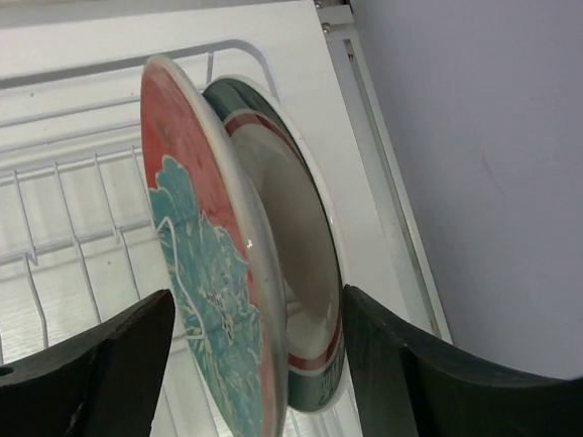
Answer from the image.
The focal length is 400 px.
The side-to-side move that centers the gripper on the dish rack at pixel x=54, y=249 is 16.8 cm left.
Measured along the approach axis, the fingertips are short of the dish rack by 12.1 cm.
